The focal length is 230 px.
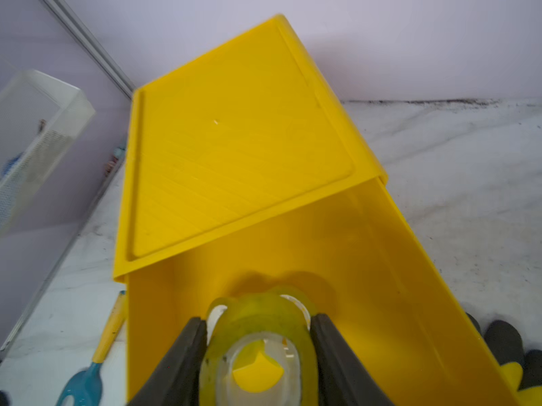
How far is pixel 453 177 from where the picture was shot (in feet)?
1.125

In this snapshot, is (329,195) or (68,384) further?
(68,384)

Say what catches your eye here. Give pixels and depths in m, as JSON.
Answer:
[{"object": "pulled-out top drawer", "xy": [392, 264], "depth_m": 0.172}]

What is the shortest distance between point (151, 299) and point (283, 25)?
254 millimetres

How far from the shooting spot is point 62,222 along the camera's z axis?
536 mm

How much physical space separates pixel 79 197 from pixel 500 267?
823 mm

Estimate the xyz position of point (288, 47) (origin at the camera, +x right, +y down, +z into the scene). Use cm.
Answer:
(1.5, -12.9, 20.2)

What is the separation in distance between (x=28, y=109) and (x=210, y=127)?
50.5 cm

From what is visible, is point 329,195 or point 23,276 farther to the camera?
point 23,276

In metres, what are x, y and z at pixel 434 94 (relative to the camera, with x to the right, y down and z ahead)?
(0.269, -0.169, 0.394)

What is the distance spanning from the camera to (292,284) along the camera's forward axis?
187 millimetres

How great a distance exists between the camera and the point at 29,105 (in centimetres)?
42.1

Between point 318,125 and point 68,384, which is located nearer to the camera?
point 318,125

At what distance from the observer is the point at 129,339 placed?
0.464 ft

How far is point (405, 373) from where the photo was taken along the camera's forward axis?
0.151 m

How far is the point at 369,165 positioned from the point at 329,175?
0.073ft

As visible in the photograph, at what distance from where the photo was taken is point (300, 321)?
0.082 meters

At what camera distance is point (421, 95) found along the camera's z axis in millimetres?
402
